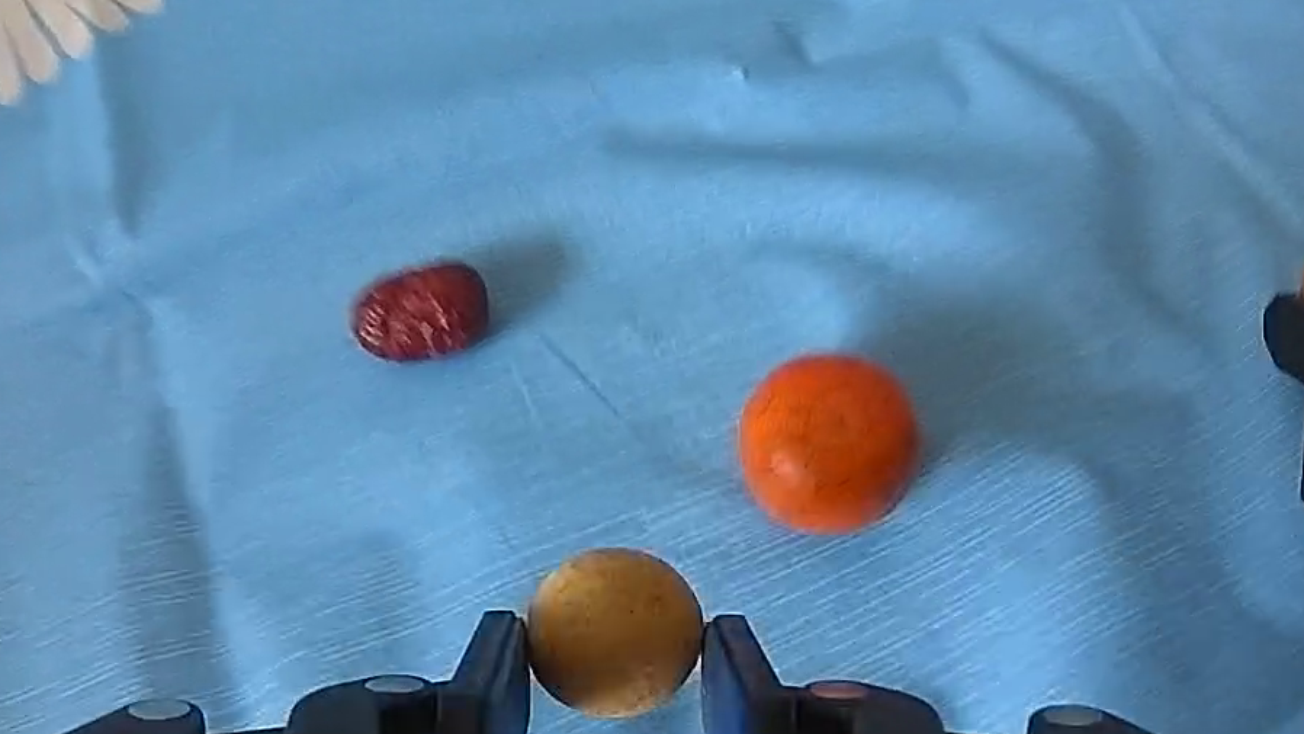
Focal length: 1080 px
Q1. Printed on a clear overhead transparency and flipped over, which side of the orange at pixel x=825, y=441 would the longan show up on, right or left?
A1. Right

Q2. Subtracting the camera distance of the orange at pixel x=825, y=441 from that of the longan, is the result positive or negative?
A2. Negative

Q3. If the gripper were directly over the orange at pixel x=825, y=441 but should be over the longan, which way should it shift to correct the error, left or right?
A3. Left

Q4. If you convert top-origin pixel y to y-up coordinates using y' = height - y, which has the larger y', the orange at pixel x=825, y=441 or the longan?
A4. The orange

